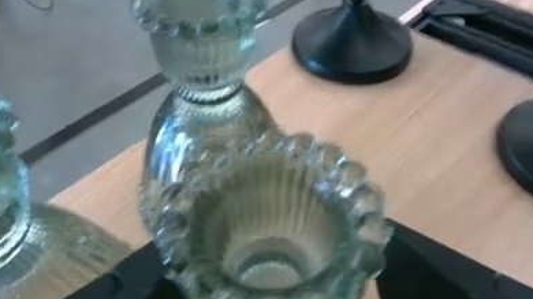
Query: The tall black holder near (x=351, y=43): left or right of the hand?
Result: Pretty sure it's right.
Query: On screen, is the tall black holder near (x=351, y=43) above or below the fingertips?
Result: The tall black holder near (x=351, y=43) appears above the fingertips in the picture.
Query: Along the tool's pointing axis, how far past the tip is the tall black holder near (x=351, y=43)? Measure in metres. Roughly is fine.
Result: The tall black holder near (x=351, y=43): 0.15 metres.
